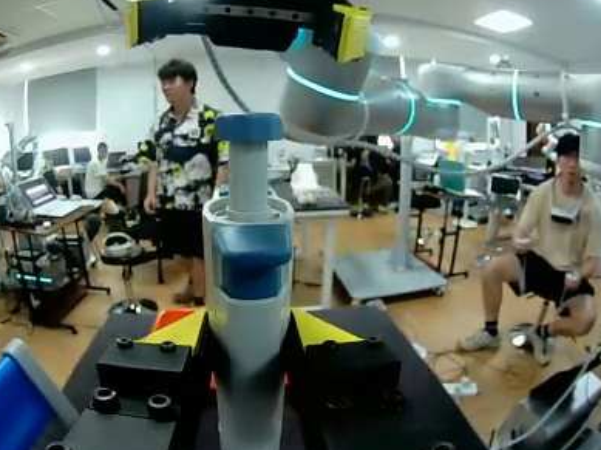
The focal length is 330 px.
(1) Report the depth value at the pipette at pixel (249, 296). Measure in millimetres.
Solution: 79
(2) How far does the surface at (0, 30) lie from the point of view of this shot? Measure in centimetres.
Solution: 194.7
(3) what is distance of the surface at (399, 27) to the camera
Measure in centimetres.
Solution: 354.5
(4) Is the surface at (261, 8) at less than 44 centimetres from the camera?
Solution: Yes
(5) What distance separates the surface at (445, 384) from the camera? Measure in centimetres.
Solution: 140.2
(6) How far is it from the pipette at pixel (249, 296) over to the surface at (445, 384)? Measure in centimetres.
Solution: 172.0
